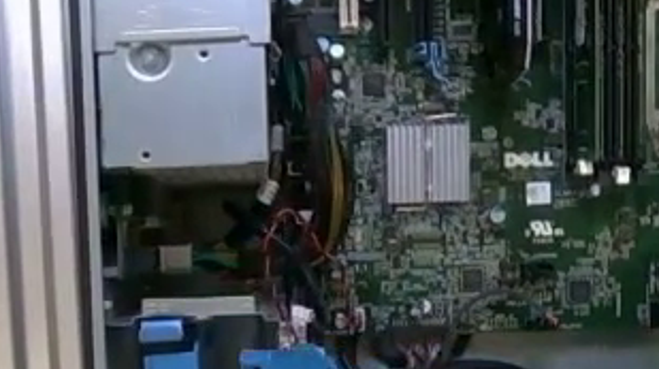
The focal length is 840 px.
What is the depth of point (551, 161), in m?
0.452
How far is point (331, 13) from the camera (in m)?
0.445
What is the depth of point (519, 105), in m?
0.450
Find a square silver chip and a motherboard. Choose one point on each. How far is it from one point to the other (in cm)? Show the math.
Square silver chip: at (425, 150), depth ≈ 44.8 cm
Motherboard: at (596, 22), depth ≈ 44.1 cm
Difference in the image plane ≈ 11.2 cm
Depth difference = 44.8 − 44.1 = 0.7 cm
Total distance = √(difference in the image plane² + depth difference²) = √(11.2² + 0.7²) = 11.2 cm
